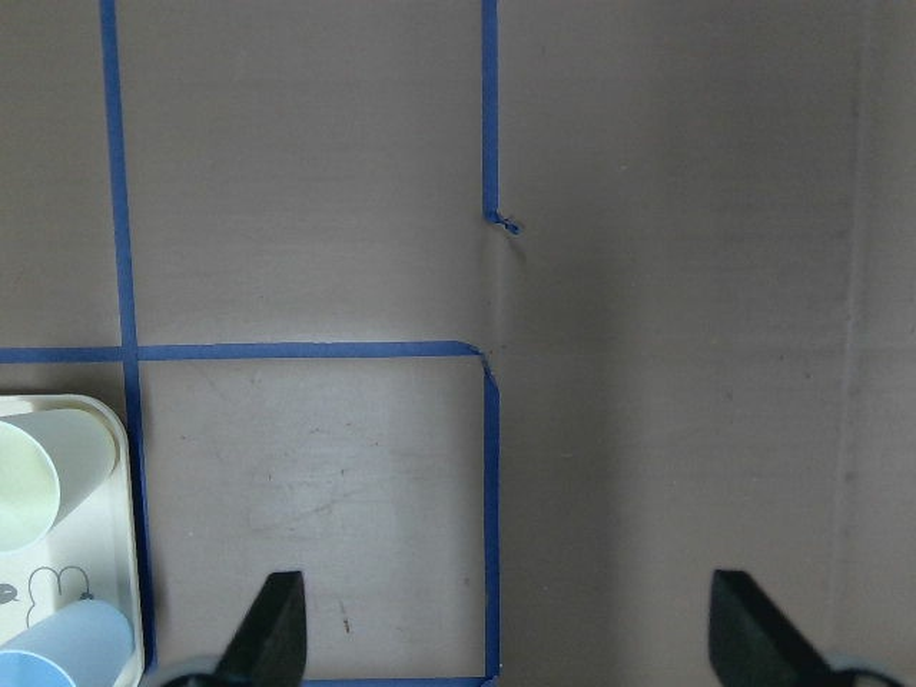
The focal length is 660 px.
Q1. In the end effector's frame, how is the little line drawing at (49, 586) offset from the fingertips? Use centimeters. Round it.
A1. Move 30 cm to the left, 14 cm down and 28 cm forward.

